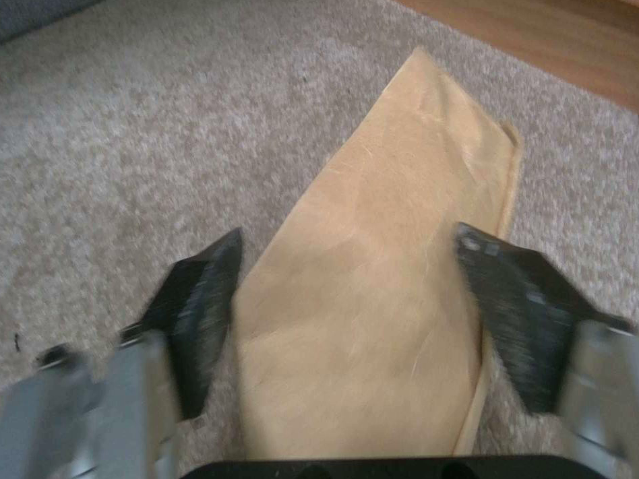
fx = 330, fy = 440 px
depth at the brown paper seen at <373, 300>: 14 cm
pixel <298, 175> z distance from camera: 22 cm
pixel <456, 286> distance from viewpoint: 15 cm
